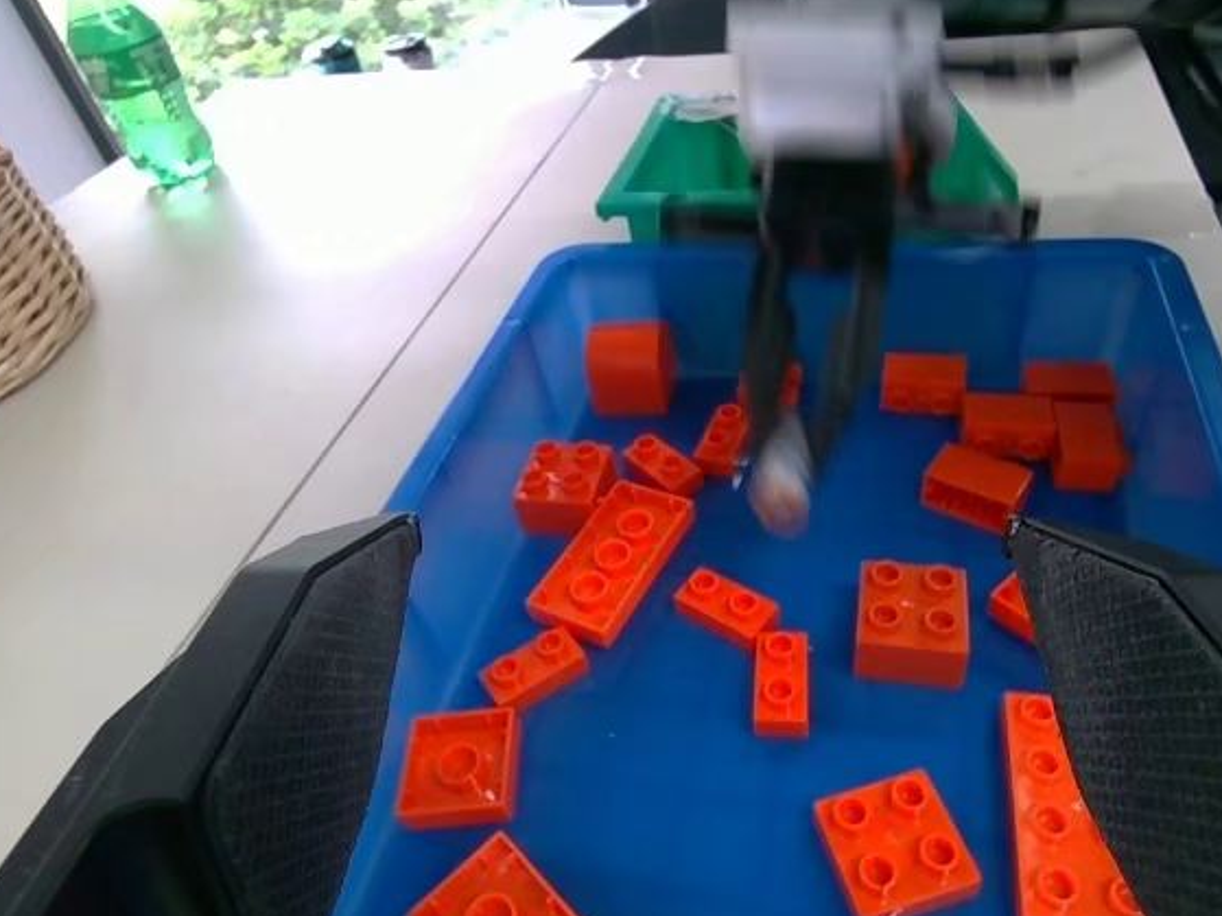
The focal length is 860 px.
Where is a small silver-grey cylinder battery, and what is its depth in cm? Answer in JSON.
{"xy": [777, 479], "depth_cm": 25.3}
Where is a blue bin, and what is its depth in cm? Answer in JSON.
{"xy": [482, 401], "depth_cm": 28.2}
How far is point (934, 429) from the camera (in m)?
0.311
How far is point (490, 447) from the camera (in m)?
0.288
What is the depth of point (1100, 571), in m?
0.081
